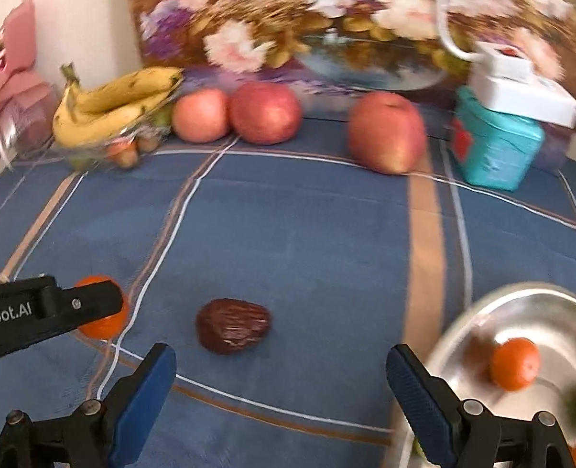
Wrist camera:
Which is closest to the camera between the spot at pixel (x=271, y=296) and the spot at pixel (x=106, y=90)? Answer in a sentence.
That's the spot at pixel (x=271, y=296).

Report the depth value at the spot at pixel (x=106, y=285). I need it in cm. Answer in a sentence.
I'd estimate 13.5 cm.

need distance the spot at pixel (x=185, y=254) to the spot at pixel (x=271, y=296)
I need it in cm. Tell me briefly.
8.1 cm

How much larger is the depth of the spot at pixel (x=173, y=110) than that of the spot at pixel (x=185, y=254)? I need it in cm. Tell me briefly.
About 8.1 cm.

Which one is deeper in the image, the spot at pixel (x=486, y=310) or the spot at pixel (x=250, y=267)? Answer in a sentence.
It's the spot at pixel (x=250, y=267).

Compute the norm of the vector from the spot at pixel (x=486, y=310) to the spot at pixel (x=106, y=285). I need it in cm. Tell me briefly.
Around 21.8 cm.

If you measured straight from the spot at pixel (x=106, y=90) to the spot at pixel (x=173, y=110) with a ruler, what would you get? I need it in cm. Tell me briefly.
9.9 cm or so.

